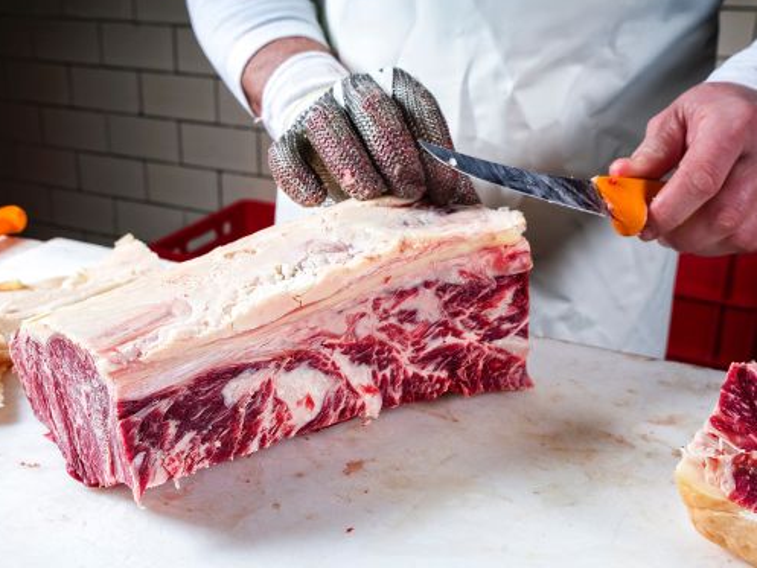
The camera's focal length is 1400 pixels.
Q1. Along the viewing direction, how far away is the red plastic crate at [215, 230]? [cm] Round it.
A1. Around 161cm

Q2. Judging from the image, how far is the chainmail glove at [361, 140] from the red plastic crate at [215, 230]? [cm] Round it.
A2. Around 70cm

